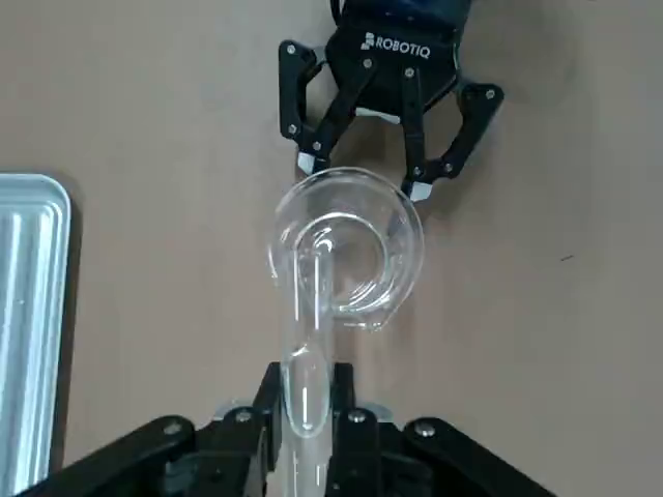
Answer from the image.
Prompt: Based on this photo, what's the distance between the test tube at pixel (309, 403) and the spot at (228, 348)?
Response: 0.159m

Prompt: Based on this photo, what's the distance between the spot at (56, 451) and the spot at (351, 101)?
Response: 0.304m

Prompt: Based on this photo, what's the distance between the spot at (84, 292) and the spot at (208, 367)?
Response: 0.105m

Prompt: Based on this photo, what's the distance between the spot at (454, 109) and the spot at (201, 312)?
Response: 0.242m

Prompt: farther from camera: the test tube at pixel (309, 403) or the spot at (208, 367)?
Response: the spot at (208, 367)

